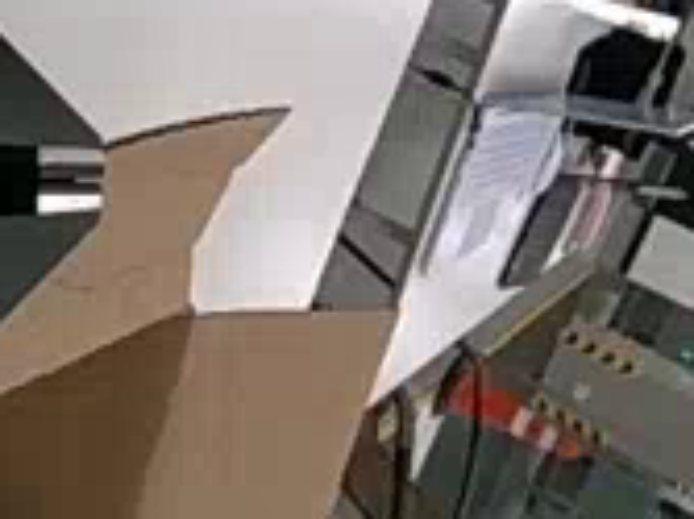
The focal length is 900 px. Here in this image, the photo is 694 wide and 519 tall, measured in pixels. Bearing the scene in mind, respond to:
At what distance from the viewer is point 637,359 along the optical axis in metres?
7.861

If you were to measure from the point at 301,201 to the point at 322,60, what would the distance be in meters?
0.093

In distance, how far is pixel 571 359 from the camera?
26.042ft

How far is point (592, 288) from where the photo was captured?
9162mm

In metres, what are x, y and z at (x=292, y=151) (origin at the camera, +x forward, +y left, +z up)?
(0.488, 0.028, 0.059)

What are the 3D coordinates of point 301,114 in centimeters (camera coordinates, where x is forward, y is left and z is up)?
(47.6, 2.3, 7.7)

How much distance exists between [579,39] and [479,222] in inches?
12.35

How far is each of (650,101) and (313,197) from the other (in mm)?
1096

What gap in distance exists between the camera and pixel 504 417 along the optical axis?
484.8cm

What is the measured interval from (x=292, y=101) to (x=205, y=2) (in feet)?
0.345

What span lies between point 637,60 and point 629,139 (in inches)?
5.42

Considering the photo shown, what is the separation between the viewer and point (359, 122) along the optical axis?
54.0cm

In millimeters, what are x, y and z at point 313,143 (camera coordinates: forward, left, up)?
(504, 17, 66)

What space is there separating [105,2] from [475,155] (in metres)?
0.817

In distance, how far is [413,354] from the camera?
1.311m

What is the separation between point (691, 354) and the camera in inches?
363.04

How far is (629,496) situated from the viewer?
8.551 meters

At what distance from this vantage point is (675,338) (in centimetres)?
930.8
